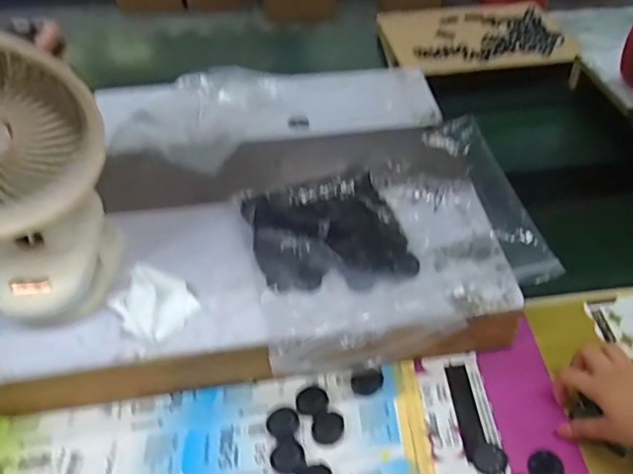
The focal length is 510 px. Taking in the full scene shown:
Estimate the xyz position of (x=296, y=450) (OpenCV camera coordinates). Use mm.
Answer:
(-15, 186, 446)

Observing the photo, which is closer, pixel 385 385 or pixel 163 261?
pixel 385 385

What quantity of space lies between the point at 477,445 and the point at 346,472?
0.387 feet

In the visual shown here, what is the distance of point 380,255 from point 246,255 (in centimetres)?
14.2

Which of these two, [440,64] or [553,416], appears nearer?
[553,416]

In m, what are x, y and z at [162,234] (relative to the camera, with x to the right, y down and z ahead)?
(-0.166, -0.002, 0.597)

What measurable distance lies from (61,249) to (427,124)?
1.546ft

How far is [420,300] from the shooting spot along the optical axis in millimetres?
467

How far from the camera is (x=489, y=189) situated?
56.3 cm

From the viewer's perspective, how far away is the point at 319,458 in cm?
44.6

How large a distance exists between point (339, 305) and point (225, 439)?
6.20 inches

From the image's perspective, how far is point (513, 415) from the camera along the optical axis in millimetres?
449

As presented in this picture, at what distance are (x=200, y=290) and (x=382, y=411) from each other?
0.700 feet

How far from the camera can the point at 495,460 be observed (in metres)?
0.422

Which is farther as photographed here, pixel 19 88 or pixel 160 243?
pixel 160 243

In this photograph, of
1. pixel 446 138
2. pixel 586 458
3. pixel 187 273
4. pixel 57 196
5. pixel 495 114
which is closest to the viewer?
pixel 586 458

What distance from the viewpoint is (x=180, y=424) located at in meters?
0.491

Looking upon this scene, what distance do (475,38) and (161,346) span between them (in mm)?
813

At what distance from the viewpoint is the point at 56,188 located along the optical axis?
48.4 cm

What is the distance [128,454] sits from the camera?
47.5cm

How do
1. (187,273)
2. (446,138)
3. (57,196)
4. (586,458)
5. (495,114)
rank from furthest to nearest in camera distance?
(495,114) > (446,138) > (187,273) > (57,196) > (586,458)

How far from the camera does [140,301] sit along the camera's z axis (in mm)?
495

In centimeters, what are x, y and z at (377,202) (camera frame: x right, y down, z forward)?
(6.8, -3.8, 55.6)
